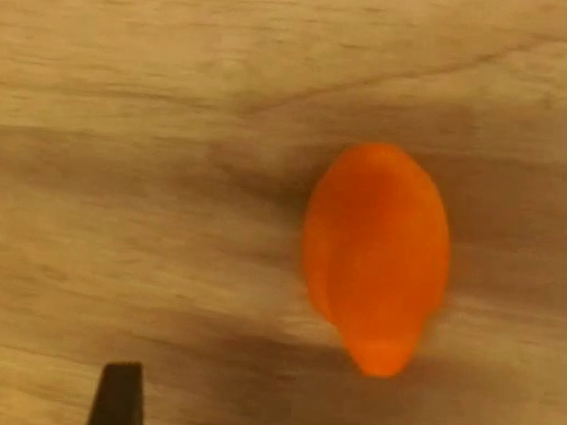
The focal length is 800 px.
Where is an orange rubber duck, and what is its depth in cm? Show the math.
Location: (378, 249)
Endpoints: (375, 142), (375, 376)
Size in pixels = 376 - 142 = 234 px
True size ≈ 5.6 cm
Distance from the camera = focal length × true size / size in pixels = 800 × 5.6 / 234 = 19.1 cm
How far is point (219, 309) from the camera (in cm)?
22.6
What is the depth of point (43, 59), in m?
0.218
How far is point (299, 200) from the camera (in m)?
0.215
